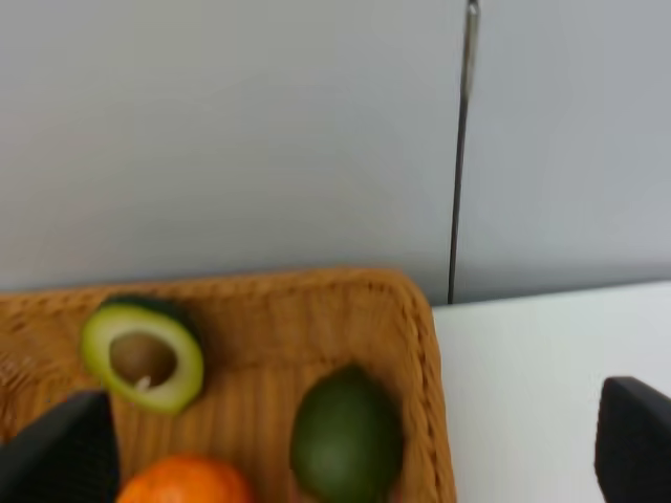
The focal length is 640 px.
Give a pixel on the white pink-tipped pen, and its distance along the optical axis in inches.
I can't see the white pink-tipped pen here.
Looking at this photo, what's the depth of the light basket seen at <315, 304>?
15.2 in
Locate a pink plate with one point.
I don't see any pink plate in this image.
